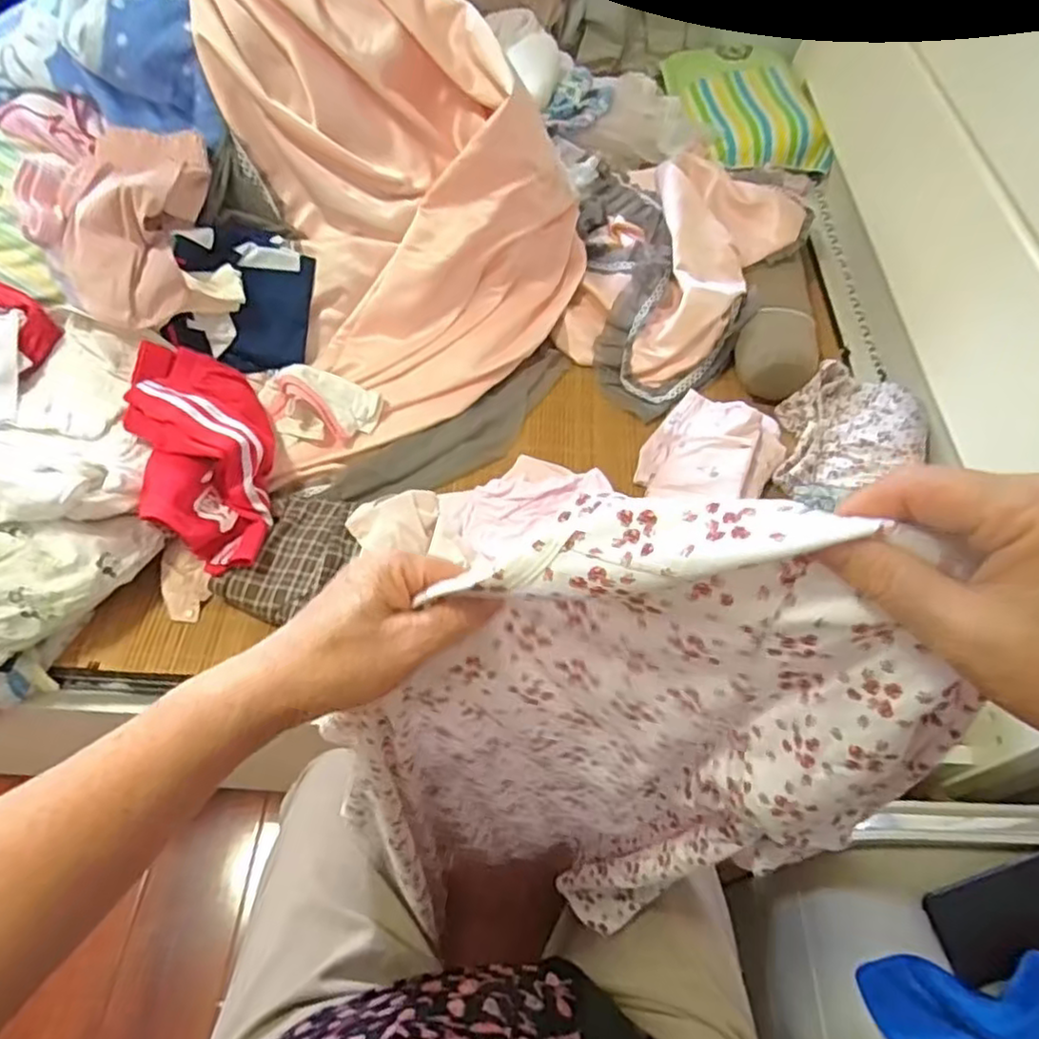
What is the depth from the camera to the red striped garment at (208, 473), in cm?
80.5
